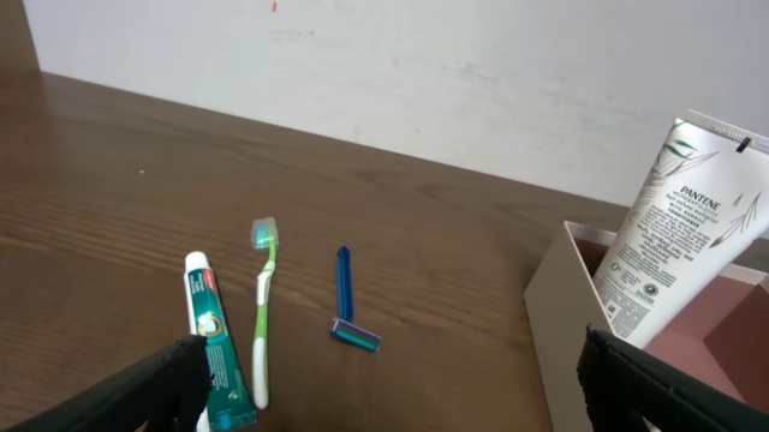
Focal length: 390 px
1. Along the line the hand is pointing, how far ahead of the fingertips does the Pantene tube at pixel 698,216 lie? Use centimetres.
The Pantene tube at pixel 698,216: 13.5 centimetres.
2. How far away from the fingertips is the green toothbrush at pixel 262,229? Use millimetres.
299 millimetres, roughly.
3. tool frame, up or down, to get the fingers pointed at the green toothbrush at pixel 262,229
The gripper should go down.
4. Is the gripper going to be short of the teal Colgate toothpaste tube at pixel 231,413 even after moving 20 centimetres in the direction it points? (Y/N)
N
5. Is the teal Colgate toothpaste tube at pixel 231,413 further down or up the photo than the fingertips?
The teal Colgate toothpaste tube at pixel 231,413 is further down in the photo.
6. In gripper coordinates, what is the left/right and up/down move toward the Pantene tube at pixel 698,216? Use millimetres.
Move 184 millimetres to the right and 29 millimetres down.
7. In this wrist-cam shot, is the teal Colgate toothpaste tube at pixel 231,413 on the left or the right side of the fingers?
I'm going with left.
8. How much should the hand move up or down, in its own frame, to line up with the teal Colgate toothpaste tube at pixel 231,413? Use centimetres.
Move the gripper 13.5 centimetres down.
